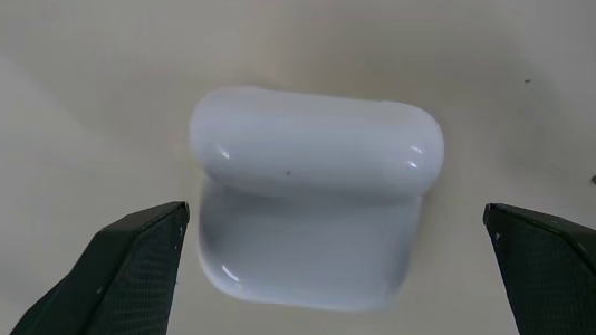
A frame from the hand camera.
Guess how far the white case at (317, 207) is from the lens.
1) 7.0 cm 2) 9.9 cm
2
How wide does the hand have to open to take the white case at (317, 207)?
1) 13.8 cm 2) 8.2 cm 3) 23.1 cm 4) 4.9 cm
4
